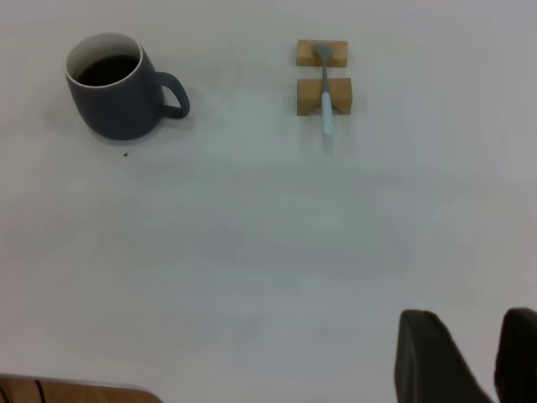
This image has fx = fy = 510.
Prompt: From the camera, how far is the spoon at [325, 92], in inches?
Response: The depth of the spoon at [325, 92] is 22.7 in.

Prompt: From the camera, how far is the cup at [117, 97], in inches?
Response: The depth of the cup at [117, 97] is 20.9 in.

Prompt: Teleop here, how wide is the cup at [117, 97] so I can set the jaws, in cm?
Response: The width of the cup at [117, 97] is 9.2 cm.

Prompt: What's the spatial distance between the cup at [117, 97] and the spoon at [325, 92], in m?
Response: In the real scene, the cup at [117, 97] and the spoon at [325, 92] are separated by 0.225 m, point to point.

